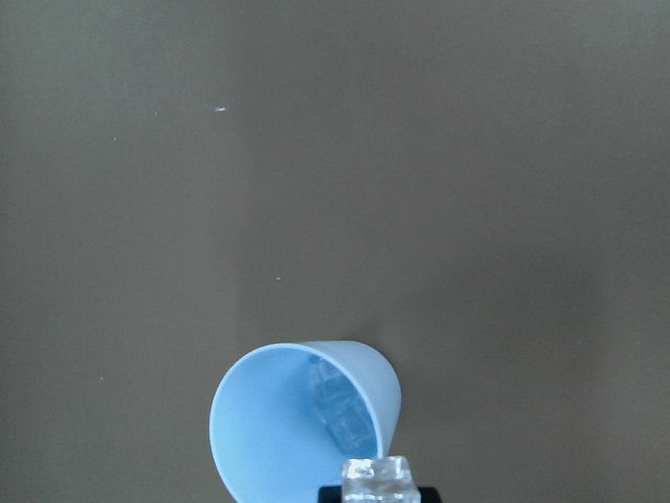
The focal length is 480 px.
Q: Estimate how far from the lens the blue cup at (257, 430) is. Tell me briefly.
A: The depth of the blue cup at (257, 430) is 0.227 m.
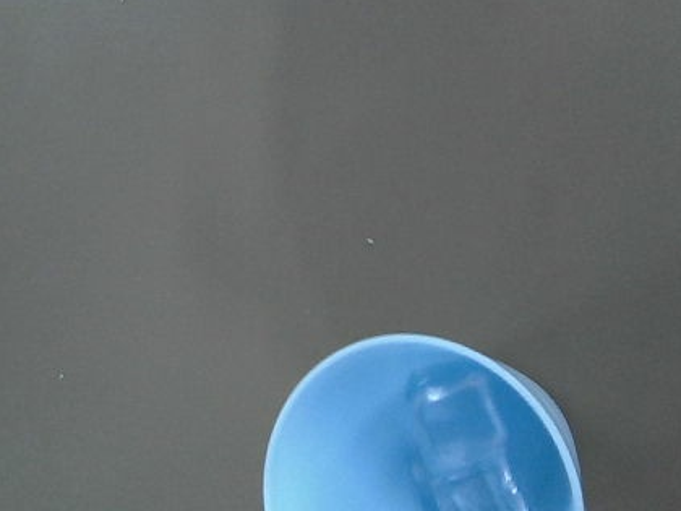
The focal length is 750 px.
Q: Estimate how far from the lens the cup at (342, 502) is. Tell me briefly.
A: The depth of the cup at (342, 502) is 0.211 m.
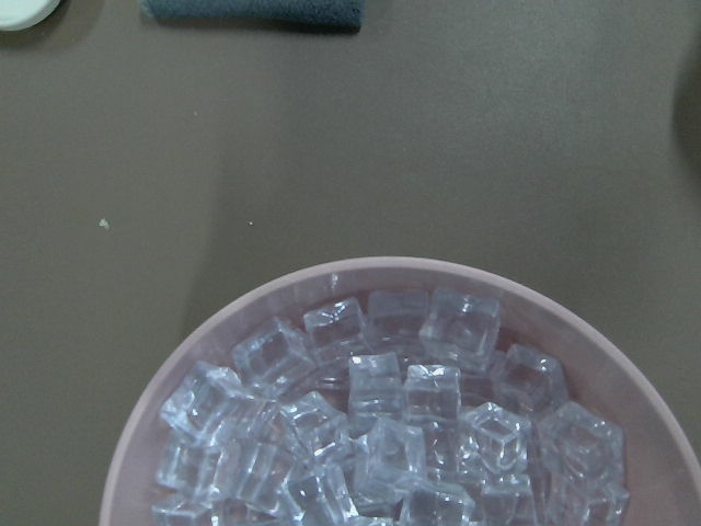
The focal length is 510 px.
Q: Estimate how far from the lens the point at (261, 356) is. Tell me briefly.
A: The depth of the point at (261, 356) is 0.194 m.
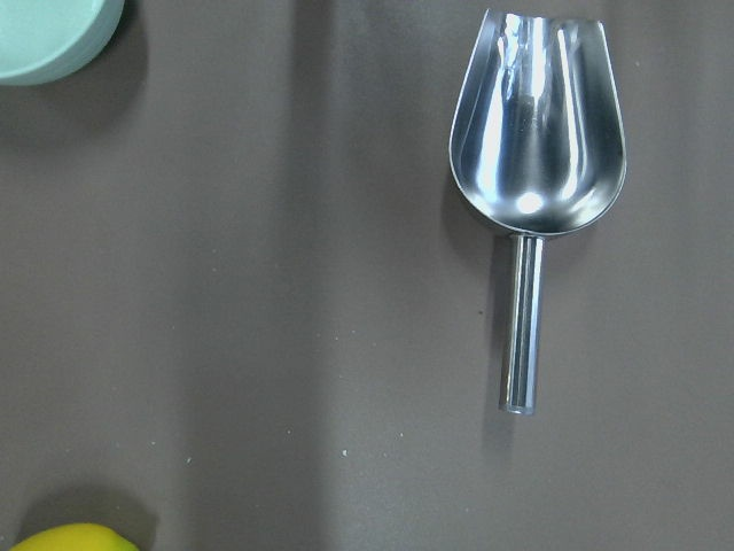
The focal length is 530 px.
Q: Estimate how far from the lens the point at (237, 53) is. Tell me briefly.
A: The depth of the point at (237, 53) is 0.335 m.
